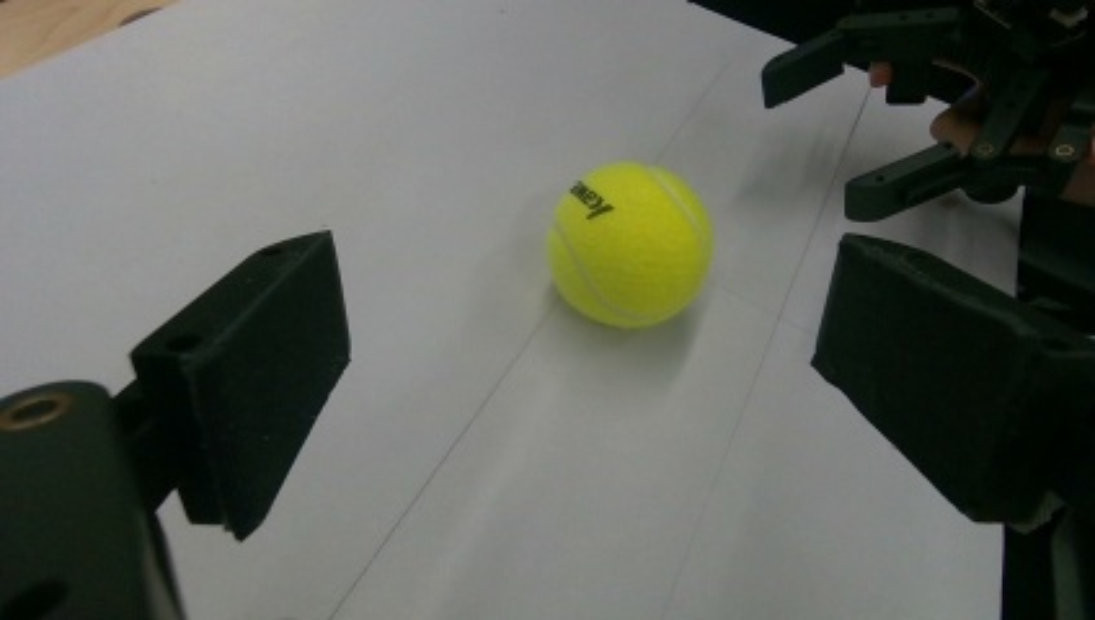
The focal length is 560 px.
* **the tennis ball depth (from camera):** 0.201 metres
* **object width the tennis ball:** 0.063 metres
